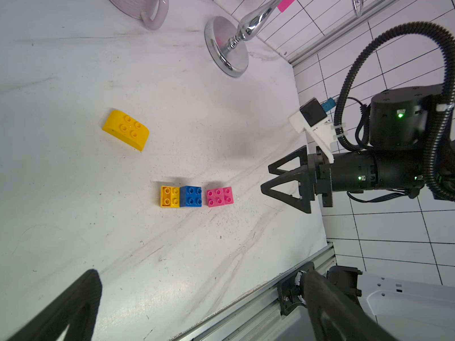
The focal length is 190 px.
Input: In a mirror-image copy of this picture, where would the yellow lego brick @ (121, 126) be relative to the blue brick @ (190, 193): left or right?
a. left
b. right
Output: b
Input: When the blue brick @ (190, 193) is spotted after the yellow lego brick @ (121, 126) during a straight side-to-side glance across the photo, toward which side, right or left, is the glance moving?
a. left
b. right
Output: b
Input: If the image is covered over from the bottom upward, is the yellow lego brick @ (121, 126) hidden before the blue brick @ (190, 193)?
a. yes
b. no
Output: b
